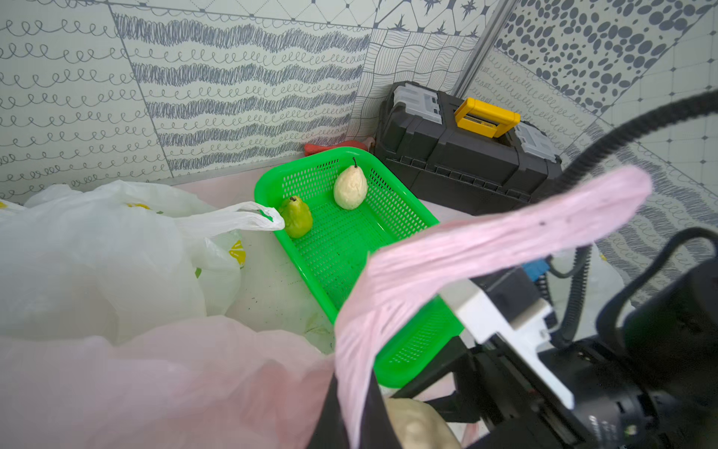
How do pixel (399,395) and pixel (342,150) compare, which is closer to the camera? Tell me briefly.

Pixel (399,395) sits closer.

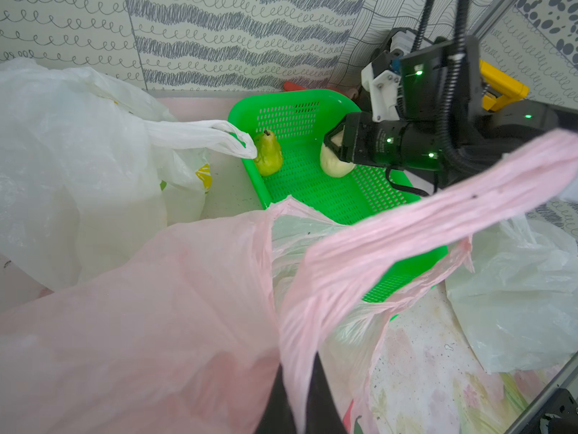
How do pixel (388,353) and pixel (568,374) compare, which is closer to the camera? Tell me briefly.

Pixel (388,353) sits closer.

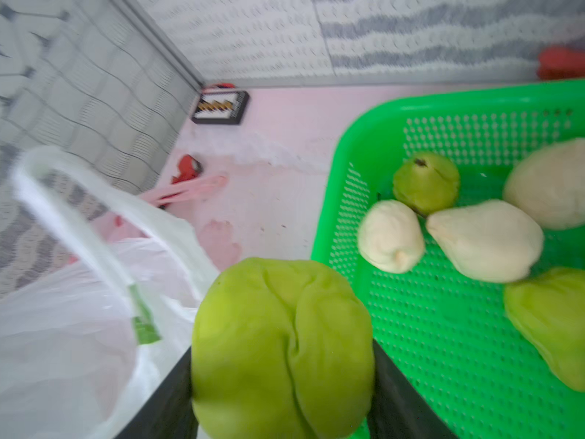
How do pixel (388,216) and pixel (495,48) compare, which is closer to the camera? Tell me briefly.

Pixel (388,216) sits closer.

